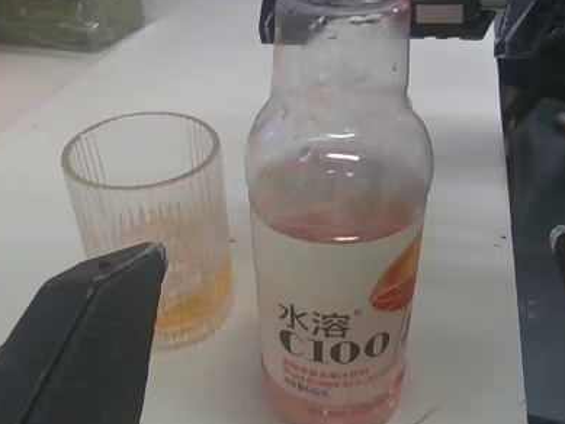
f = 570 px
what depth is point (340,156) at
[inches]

about 6.7 in

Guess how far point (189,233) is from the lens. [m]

about 0.242 m

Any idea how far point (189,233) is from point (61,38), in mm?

about 407 mm

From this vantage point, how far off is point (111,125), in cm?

about 27.1 cm

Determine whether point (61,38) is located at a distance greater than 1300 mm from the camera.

no

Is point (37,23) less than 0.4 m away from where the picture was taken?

no

